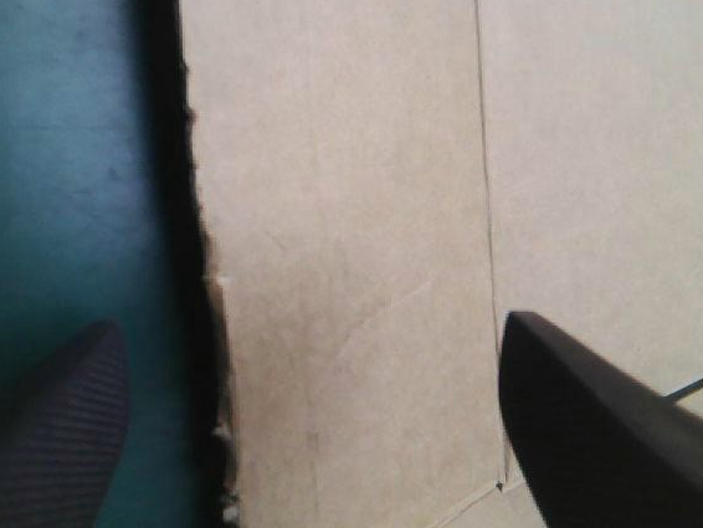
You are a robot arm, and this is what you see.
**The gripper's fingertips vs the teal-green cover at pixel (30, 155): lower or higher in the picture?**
The gripper's fingertips are lower in the picture.

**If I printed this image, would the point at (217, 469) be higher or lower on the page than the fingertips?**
The point at (217, 469) is lower in the image.

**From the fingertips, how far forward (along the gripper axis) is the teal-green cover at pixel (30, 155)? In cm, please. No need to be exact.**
3 cm forward.

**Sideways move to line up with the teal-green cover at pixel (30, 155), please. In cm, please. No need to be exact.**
Should be 6 cm left.

